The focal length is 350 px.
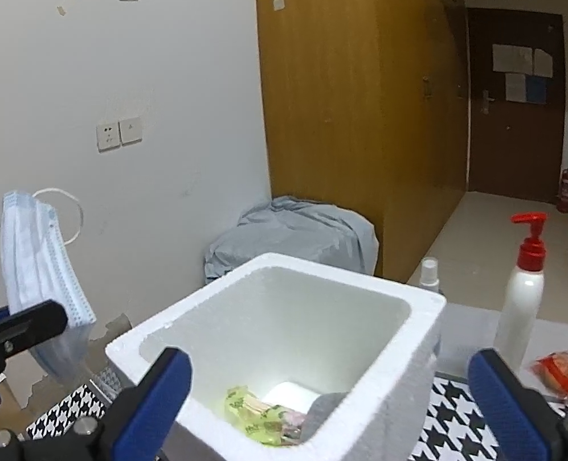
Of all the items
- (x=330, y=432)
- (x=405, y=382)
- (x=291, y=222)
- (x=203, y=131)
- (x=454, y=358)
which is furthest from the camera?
(x=291, y=222)

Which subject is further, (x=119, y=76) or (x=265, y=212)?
(x=265, y=212)

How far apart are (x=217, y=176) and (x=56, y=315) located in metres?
1.343

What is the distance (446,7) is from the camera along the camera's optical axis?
2037 mm

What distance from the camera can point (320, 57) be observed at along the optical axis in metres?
1.340

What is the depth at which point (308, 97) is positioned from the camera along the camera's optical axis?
144.2 centimetres

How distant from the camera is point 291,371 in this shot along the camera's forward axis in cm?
33.9

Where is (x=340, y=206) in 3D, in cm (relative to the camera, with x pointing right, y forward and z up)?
(25.3, 154.7, 10.7)

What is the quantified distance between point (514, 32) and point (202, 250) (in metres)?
3.511

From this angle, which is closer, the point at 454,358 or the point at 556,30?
the point at 454,358

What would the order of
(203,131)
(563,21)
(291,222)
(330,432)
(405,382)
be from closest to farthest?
(330,432), (405,382), (203,131), (291,222), (563,21)

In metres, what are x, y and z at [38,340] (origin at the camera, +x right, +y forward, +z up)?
(-0.125, 0.136, -0.051)

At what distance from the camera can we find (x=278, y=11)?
4.468 feet

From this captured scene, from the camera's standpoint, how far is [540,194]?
2.919m

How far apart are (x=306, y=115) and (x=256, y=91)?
27.4 centimetres

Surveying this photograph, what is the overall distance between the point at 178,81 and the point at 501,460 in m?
1.386

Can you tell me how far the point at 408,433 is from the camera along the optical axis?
0.710 feet

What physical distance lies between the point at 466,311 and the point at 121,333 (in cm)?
114.6

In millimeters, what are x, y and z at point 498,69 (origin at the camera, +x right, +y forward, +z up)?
(2105, 2780, 1694)

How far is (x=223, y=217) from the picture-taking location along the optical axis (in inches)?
59.53

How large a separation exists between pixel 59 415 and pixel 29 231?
322 millimetres

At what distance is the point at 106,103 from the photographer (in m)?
0.990

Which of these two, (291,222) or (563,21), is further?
(563,21)
